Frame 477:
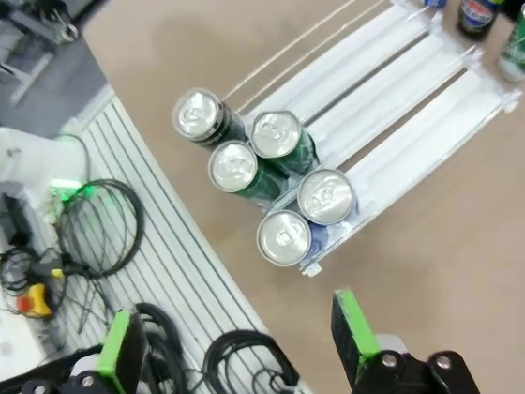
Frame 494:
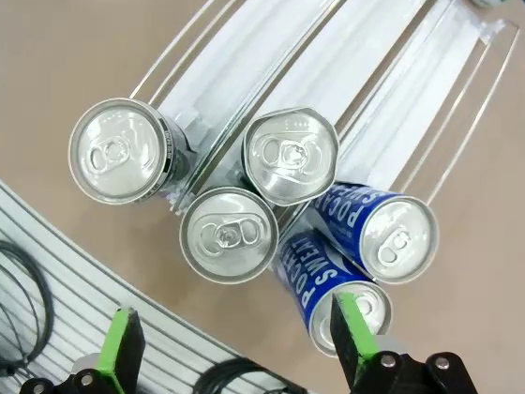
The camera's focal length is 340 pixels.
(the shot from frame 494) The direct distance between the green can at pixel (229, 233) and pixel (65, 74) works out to 25.4 centimeters.
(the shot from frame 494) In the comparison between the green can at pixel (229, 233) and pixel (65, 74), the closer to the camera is the green can at pixel (229, 233).
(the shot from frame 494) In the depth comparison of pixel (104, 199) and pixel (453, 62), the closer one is pixel (104, 199).
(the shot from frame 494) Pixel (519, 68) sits 32.9 centimeters from the camera.
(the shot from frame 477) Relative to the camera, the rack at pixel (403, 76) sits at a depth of 42.2 centimeters.
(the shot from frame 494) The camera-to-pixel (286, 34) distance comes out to 29.4 centimeters.
